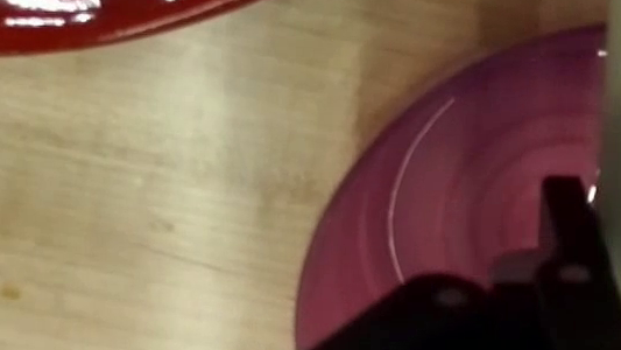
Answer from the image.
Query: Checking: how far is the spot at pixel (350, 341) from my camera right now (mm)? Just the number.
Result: 111
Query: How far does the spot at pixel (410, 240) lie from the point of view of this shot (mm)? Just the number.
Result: 198
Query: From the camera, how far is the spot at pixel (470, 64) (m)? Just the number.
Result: 0.184
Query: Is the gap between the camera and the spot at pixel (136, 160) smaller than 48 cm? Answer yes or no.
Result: Yes.
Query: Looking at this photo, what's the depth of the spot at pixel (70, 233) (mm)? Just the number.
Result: 206
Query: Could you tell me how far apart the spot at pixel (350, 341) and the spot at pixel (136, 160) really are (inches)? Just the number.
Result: 3.9
